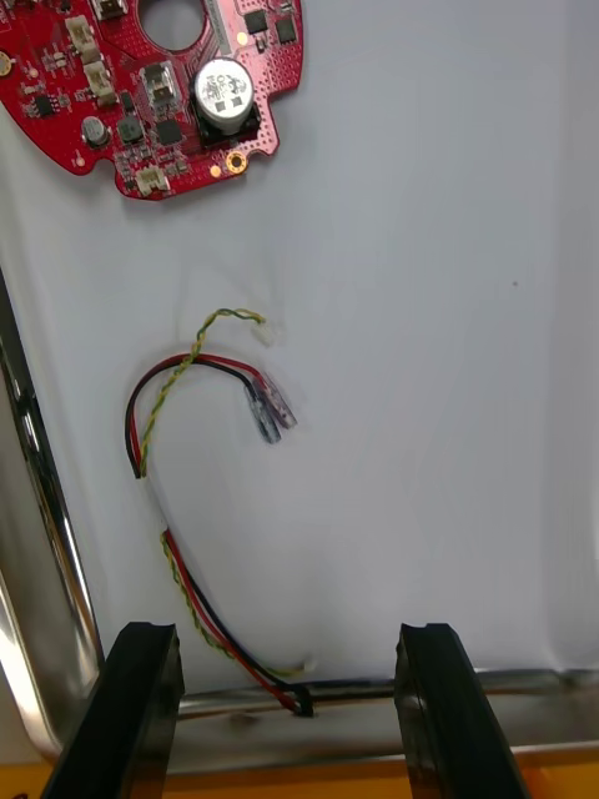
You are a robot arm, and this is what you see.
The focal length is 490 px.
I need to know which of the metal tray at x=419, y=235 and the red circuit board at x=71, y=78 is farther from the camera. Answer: the metal tray
